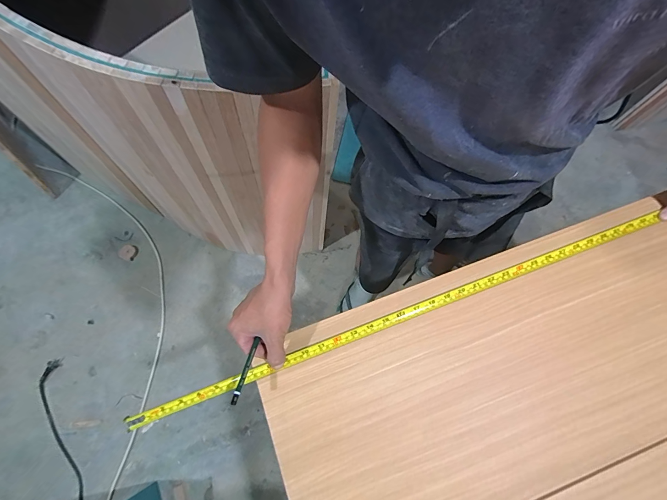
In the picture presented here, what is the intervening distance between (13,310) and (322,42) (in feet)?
5.825

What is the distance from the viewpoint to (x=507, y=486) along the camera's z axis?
1.321 ft

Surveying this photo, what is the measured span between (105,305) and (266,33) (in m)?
1.459

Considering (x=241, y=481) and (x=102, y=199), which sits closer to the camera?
(x=241, y=481)

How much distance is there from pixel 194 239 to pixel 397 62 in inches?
54.99

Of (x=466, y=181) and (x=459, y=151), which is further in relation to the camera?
(x=466, y=181)

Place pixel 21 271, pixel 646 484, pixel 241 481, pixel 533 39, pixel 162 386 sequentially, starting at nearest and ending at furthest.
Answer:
pixel 533 39, pixel 646 484, pixel 241 481, pixel 162 386, pixel 21 271

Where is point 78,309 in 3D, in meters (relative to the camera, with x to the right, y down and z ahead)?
(-1.061, 0.249, 1.333)

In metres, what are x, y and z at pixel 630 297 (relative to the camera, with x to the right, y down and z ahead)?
(0.464, 0.074, 0.493)

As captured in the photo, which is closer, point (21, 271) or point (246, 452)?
point (246, 452)

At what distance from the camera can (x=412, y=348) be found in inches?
18.13

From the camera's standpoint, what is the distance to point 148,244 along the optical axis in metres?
1.453

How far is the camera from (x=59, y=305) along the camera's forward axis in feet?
4.424

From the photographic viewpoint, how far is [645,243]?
52.3 centimetres

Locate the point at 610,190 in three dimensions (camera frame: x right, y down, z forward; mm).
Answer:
(1707, -366, 1951)

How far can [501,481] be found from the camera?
1.328 ft

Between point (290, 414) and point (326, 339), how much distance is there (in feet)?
0.360

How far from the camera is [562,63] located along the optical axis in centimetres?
21.8

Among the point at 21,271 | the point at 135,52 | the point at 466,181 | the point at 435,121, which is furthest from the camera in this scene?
the point at 21,271

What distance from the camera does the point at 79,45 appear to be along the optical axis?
59.1cm

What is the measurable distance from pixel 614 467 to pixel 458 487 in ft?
0.697

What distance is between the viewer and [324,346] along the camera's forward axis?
1.517 feet

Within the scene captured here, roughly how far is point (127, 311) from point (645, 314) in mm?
1574
